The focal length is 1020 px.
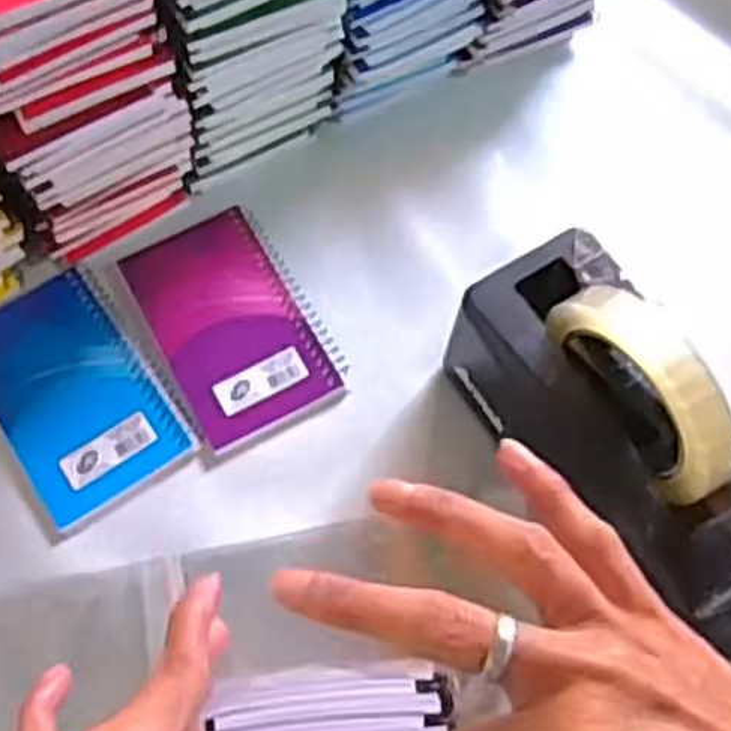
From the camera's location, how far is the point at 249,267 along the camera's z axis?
0.590 m

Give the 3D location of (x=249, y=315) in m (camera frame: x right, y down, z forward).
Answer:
(-0.066, -0.029, 0.578)

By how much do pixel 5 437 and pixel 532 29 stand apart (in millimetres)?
409

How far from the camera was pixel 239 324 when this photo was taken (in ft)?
1.887

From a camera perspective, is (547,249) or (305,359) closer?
(547,249)

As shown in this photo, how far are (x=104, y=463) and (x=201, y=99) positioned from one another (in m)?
0.199

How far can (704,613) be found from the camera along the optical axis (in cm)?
47.2

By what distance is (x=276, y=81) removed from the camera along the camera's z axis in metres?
0.558

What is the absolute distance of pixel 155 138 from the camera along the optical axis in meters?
0.544

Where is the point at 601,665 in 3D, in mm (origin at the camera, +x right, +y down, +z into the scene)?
(61, 78, 281)

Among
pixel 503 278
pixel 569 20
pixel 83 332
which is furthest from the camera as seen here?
pixel 569 20

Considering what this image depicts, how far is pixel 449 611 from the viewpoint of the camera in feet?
0.941

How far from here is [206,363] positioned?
564 mm

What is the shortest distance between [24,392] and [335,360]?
0.171 metres

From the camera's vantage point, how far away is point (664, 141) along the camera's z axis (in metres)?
0.651

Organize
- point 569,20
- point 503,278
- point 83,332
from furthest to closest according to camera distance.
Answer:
point 569,20 → point 83,332 → point 503,278

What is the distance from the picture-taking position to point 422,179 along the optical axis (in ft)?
2.029

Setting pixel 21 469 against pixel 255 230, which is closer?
pixel 21 469

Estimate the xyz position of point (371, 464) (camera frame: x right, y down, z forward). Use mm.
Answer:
(3, 52, 549)

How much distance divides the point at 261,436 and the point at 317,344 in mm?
60

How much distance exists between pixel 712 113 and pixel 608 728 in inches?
19.39

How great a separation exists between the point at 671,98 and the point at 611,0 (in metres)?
0.084
